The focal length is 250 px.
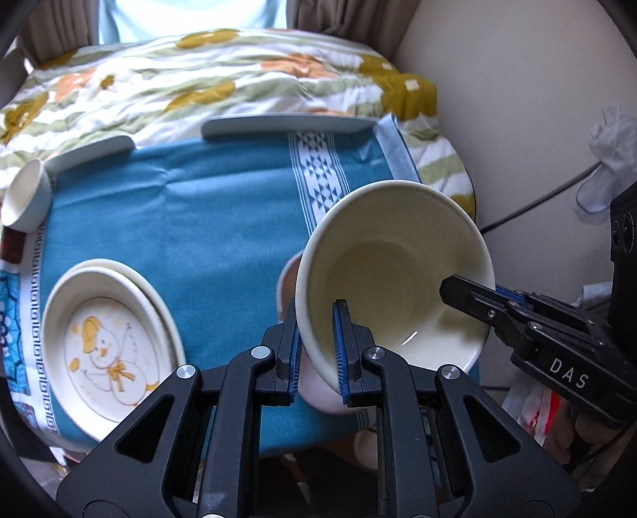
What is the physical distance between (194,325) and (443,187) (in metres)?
0.66

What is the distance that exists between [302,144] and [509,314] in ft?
1.01

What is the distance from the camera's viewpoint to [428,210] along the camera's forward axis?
126 mm

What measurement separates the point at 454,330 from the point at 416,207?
77mm

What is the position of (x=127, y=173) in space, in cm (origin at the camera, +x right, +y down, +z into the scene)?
(-24.6, -9.1, 23.6)

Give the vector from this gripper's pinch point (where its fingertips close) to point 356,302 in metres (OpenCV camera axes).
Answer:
(0.023, 0.001, 0.016)

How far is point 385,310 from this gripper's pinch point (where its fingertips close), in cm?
4.9

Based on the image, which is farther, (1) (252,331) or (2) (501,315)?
(1) (252,331)

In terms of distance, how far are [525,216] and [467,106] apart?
0.47 meters

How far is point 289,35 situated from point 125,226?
1.01 metres

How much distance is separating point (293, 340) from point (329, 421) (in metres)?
0.18

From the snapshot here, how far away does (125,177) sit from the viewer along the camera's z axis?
0.23m

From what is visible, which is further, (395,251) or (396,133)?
(396,133)

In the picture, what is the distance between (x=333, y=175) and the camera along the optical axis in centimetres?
31.5

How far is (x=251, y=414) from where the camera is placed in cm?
5.1

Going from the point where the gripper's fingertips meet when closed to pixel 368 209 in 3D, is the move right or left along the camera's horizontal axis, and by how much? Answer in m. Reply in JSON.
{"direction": "right", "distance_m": 0.026}

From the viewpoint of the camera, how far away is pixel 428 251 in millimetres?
139

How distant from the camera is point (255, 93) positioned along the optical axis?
0.53 metres

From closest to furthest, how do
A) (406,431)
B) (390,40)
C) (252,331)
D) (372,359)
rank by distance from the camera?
(406,431), (372,359), (252,331), (390,40)

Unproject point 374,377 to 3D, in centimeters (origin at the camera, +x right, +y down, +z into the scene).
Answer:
(1.8, 4.3, 6.9)

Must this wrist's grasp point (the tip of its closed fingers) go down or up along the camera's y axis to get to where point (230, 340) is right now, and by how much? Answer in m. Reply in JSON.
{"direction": "down", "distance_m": 0.057}

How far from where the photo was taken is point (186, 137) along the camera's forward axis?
1.520 ft

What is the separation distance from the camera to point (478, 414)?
0.05 meters

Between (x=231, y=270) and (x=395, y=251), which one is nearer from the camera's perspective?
(x=395, y=251)

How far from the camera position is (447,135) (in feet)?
2.79

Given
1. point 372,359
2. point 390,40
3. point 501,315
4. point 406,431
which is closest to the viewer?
point 406,431

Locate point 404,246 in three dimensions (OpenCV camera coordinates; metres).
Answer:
(0.052, 0.002, 0.144)
